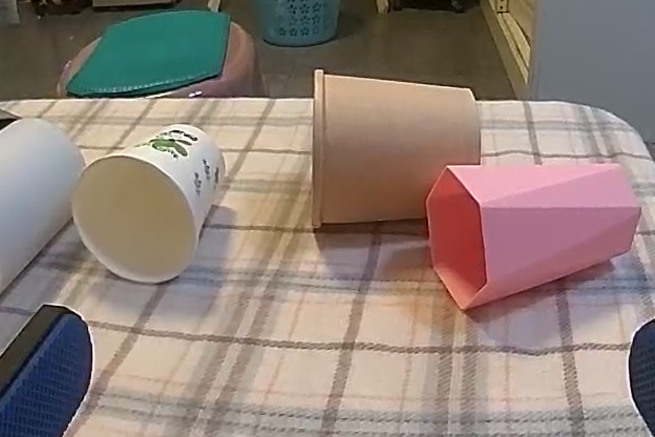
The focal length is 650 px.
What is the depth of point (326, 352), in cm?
27.7
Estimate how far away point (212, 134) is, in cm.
47.5
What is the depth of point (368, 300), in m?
0.310
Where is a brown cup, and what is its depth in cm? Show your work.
Location: (384, 139)
Opposite edges: (312, 149), (480, 151)
Size in the image = √((480 - 312)² + (151 - 149)²) = 168 px
Actual size ≈ 8.7 cm
Depth = focal length · actual size / size in the image = 650 · 8.7 / 168 = 33.7 cm
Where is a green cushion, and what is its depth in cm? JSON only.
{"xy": [156, 54], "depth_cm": 78.4}
